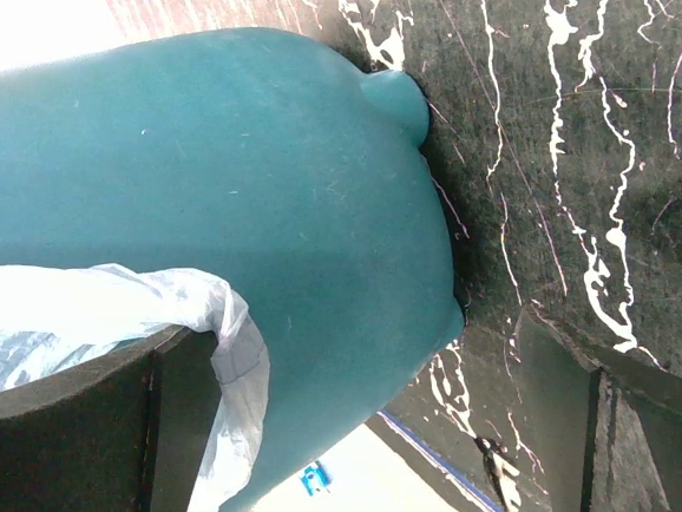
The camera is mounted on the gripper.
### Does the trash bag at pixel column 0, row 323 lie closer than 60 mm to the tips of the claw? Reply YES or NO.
NO

